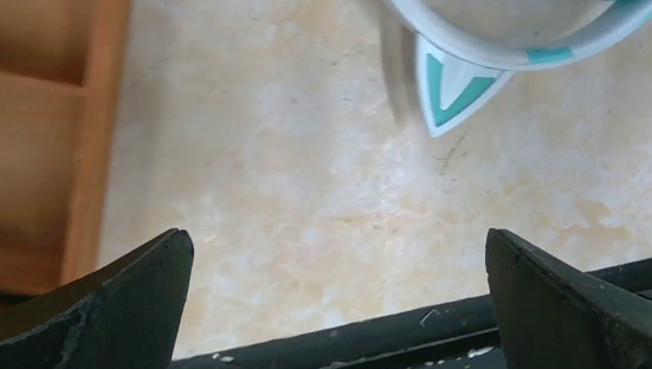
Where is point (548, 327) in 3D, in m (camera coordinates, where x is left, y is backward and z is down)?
(-0.045, -0.102, 0.029)

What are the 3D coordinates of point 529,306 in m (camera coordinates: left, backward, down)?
(-0.045, -0.113, 0.027)

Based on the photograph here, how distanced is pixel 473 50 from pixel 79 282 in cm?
20.4

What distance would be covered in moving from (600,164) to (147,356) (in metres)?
0.296

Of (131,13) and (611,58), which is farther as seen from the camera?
(611,58)

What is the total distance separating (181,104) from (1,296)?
111 millimetres

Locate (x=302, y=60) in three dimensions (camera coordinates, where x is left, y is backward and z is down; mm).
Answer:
(12, -257, -62)

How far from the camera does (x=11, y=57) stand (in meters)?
0.224

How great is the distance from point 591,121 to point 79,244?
285 millimetres

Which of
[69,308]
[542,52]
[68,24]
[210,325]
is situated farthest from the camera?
[210,325]

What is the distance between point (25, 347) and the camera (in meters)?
0.072

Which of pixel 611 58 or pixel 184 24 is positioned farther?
pixel 611 58

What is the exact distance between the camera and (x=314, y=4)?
0.251 meters

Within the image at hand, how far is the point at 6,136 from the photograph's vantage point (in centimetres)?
23.2

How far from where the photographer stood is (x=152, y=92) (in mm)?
245

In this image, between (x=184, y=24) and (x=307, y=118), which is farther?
(x=307, y=118)

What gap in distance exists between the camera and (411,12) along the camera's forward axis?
23.6 cm

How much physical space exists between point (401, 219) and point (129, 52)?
6.56 inches

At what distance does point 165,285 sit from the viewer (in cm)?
12.7

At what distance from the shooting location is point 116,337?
100 millimetres

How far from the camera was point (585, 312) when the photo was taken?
0.088 m

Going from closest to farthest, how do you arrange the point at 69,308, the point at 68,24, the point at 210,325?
the point at 69,308, the point at 68,24, the point at 210,325

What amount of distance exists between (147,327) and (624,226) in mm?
321
